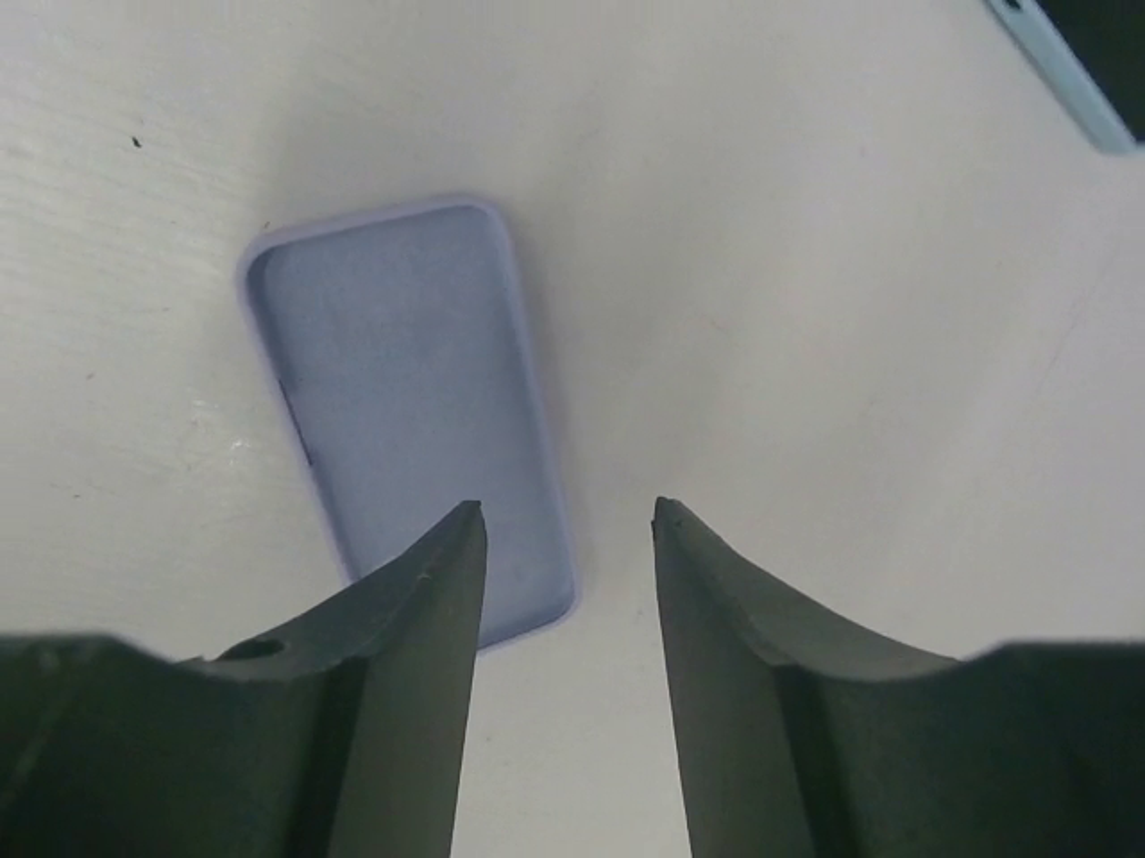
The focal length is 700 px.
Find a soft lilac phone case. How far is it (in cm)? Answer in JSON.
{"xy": [412, 403], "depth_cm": 21.5}
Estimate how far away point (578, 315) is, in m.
0.223
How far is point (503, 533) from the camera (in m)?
0.240
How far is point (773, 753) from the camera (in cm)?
6.5
